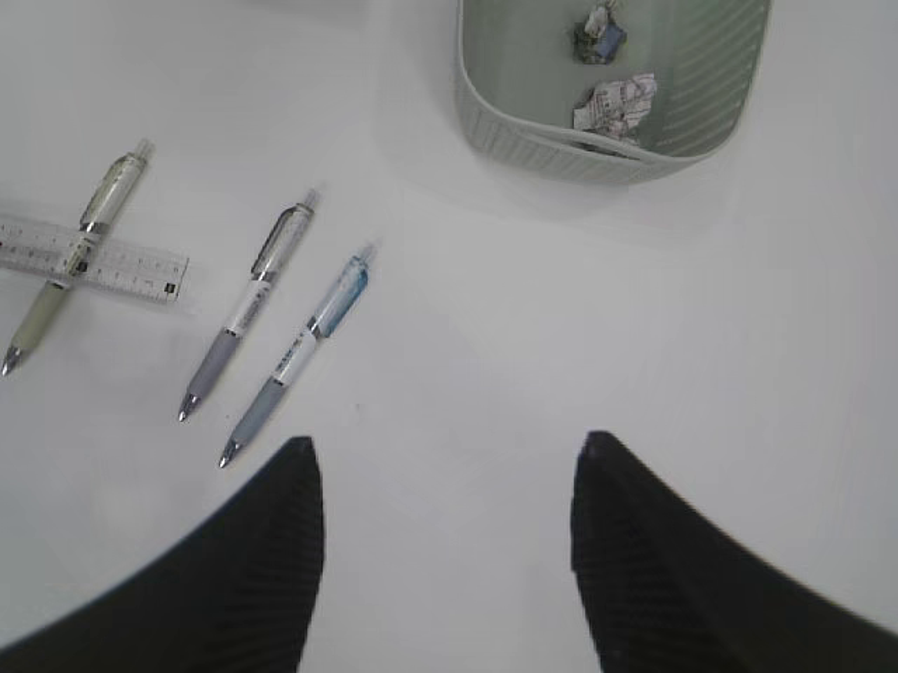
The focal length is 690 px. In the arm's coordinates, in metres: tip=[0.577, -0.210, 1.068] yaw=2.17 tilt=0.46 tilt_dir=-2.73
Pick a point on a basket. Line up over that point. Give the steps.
Basket: pixel (522, 83)
Spot straight below the gripper: (392, 365)
Error right in the picture ≈ 0.084 m
Error up in the picture ≈ 0.175 m
Picture right, in the arm's axes = (cos(yaw), sin(yaw)) = (cos(2.17), sin(2.17)) = (-0.564, 0.826)
Picture up, in the arm's axes = (-sin(yaw), cos(yaw)) = (-0.826, -0.564)
Move = error right × picture right + error up × picture up = 0.084 × (-0.564, 0.826) + 0.175 × (-0.826, -0.564) = (-0.192, -0.029) m
Goal = tip + move = (0.577, -0.210) + (-0.192, -0.029) = (0.385, -0.239) m
Length of the move = √((-0.192)² + (-0.029)²) = 0.194 m
Lined up before the move (within 0.02 m)? 0.194 ≥ 0.02, so no
